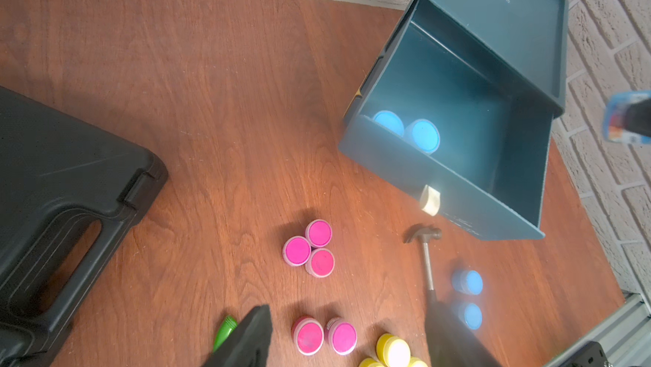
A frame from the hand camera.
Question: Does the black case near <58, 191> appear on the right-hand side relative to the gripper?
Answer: No.

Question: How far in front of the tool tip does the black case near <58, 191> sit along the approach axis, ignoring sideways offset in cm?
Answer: 12.9 cm.

